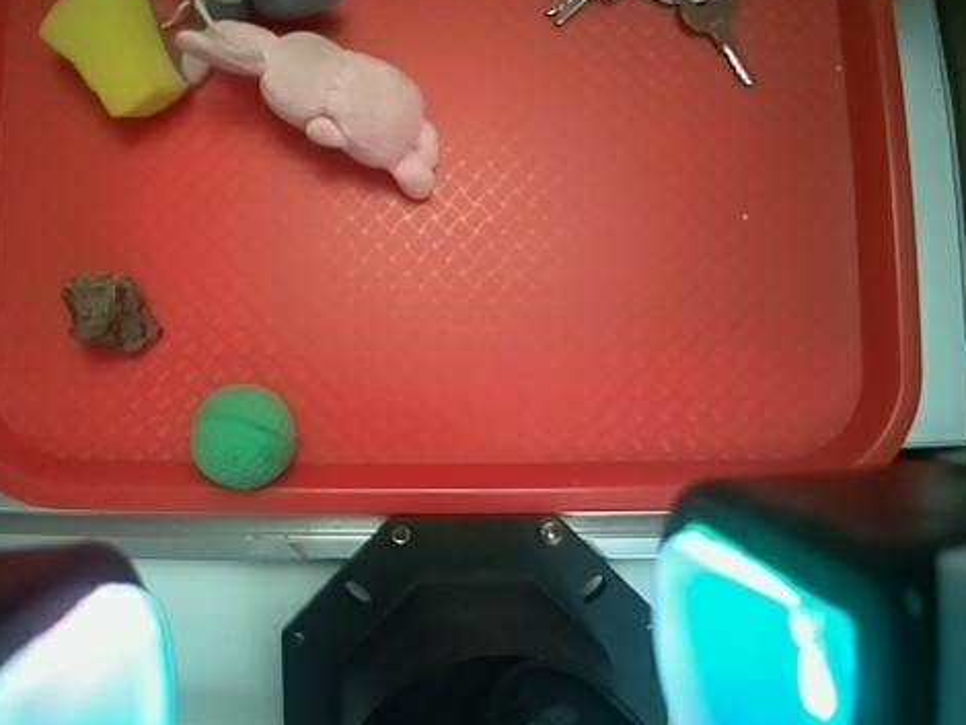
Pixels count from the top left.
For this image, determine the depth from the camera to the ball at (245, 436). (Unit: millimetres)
245
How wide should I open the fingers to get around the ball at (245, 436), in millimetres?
38
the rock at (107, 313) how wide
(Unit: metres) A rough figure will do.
0.03
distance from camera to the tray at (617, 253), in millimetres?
279
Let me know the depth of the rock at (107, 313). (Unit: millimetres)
245
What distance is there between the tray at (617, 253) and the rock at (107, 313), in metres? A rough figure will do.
0.20
